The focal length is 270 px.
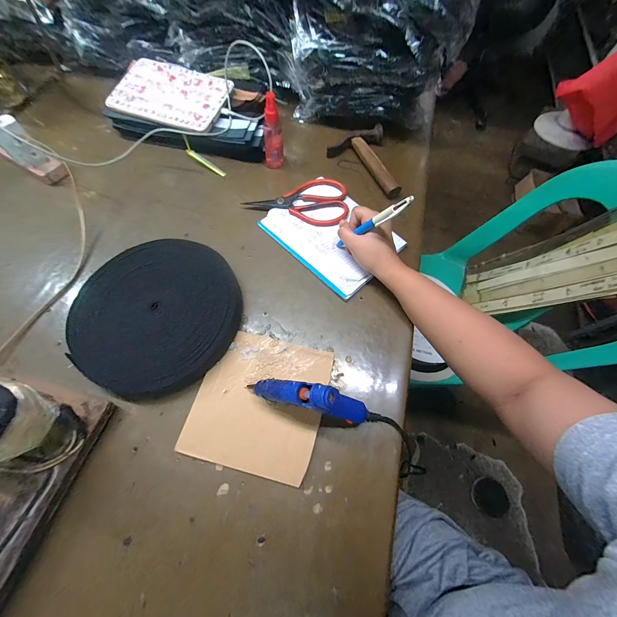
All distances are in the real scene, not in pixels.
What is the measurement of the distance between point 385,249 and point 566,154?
1579 millimetres

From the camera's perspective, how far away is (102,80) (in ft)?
2.124

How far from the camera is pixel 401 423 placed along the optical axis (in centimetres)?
32.8

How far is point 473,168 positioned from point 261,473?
6.438 feet

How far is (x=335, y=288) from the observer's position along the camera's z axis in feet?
1.315

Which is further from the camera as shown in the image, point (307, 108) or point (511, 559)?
point (511, 559)

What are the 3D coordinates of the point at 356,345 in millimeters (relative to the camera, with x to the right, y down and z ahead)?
(67, 51, 372)

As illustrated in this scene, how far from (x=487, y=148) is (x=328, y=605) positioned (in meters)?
2.064

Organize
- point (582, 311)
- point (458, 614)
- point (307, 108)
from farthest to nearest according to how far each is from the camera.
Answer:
point (582, 311) → point (307, 108) → point (458, 614)

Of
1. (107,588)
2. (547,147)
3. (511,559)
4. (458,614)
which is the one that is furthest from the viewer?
(547,147)

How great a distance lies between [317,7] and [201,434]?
2.168 feet

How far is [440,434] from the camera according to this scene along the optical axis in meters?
0.997

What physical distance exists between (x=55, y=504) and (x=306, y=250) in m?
0.422

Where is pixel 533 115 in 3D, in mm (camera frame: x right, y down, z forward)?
(1547, -1327, 1828)

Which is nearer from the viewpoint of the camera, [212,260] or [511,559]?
[212,260]

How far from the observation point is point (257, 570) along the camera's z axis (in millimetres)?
272

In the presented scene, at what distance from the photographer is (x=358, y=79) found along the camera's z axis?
47.4cm

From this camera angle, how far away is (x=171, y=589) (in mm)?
266

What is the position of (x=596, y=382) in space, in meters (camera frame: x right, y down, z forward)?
(0.948, 0.245, 0.875)

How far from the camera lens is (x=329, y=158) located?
533 mm

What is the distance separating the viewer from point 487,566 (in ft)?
1.154

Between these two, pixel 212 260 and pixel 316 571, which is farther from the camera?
pixel 212 260

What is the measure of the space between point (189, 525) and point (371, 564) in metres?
0.197
